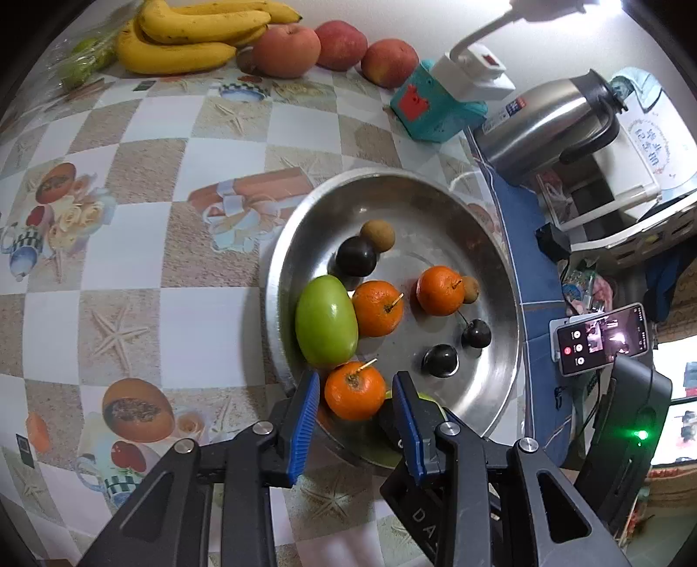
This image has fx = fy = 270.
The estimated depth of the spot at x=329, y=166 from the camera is 20.4 centimetres.
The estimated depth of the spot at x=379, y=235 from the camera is 18.6 centimetres.
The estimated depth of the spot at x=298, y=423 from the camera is 7.9 centimetres.
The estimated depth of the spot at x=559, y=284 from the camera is 38.4 centimetres.
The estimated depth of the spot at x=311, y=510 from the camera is 14.7 centimetres.
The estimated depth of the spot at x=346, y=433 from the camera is 15.0 centimetres.
